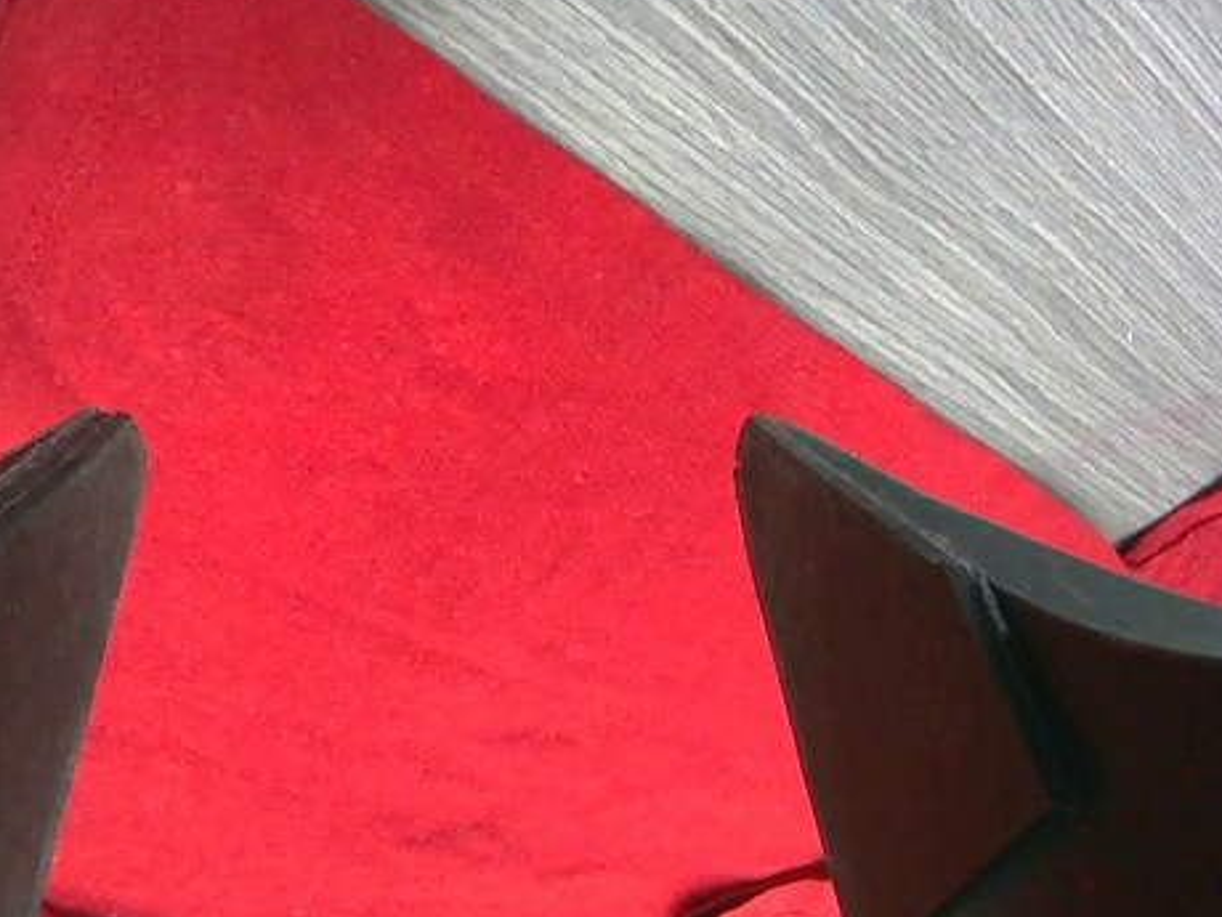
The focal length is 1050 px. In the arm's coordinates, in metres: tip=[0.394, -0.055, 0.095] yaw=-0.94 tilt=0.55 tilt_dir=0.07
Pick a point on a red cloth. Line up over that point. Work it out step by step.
Red cloth: pixel (442, 684)
Where the gripper would land: (321, 250)
Offset right in the picture ≈ 0.026 m
Offset up in the picture ≈ -0.127 m
Picture right, in the arm's axes = (cos(yaw), sin(yaw)) = (cos(-0.94), sin(-0.94)) = (0.590, -0.808)
Picture up, in the arm's axes = (-sin(yaw), cos(yaw)) = (0.808, 0.590)
Move = offset right × picture right + offset up × picture up = 0.026 × (0.590, -0.808) + (-0.127) × (0.808, 0.590) = (-0.087, -0.096) m
Target = tip + move = (0.394, -0.055) + (-0.087, -0.096) = (0.307, -0.151) m
Distance to move = √((-0.087)² + (-0.096)²) = 0.130 m
Lined up to begin with (within 0.02 m)? 0.130 ≥ 0.02, so no
